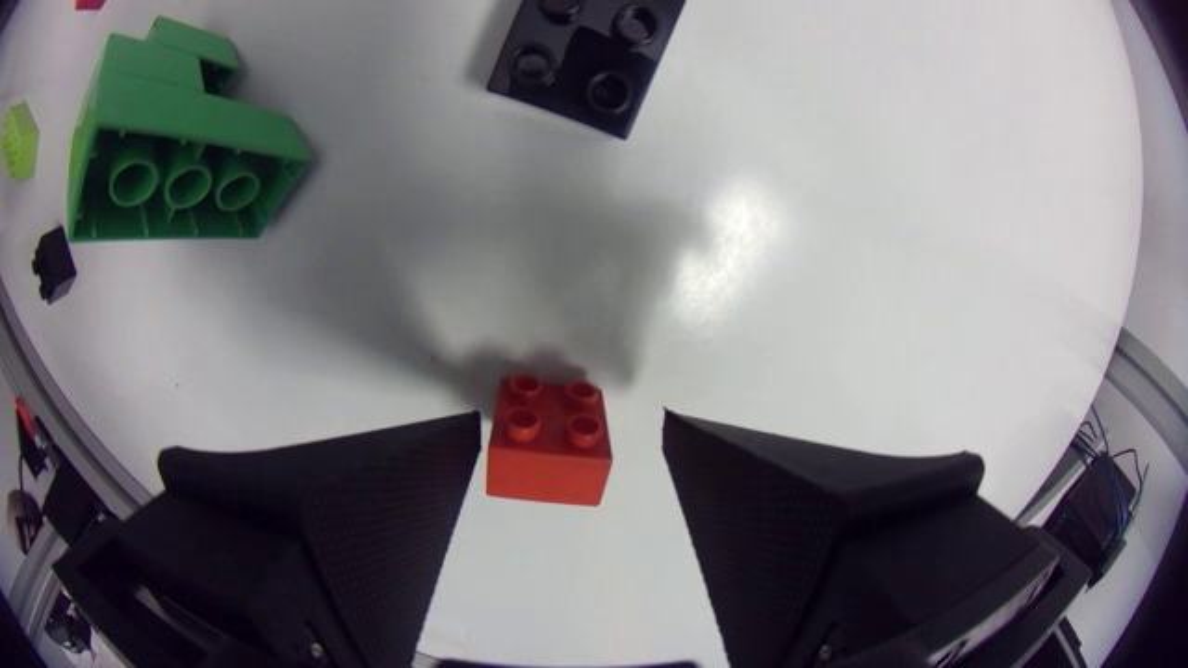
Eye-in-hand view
> Not the length, the width: how wide is the small red brick at 552,440 (cm)? No need to be exact.
3cm
> The small red brick at 552,440 is how far from the camera (cm)? No need to be exact.
10cm
